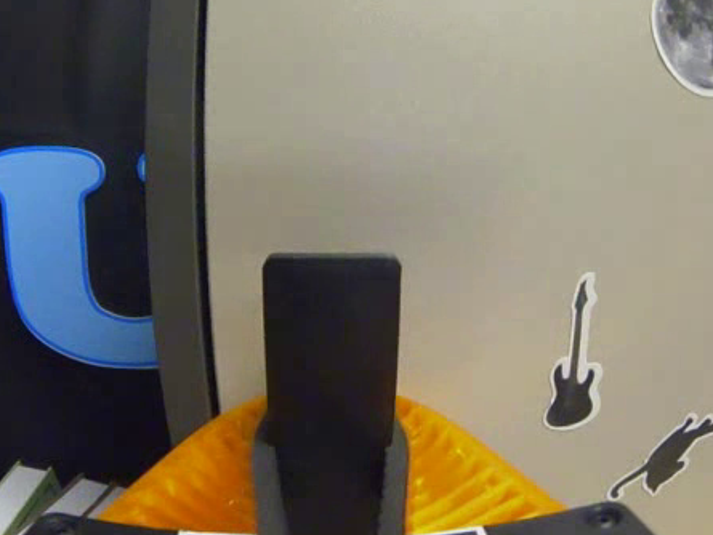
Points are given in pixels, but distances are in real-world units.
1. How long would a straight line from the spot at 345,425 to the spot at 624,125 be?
I'd say 12.5 cm.
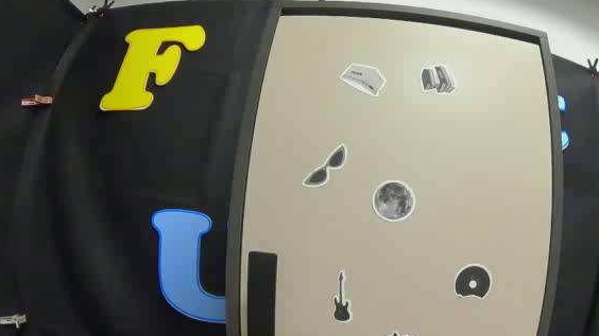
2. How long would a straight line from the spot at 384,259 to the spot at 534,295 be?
I'd say 18.7 cm.
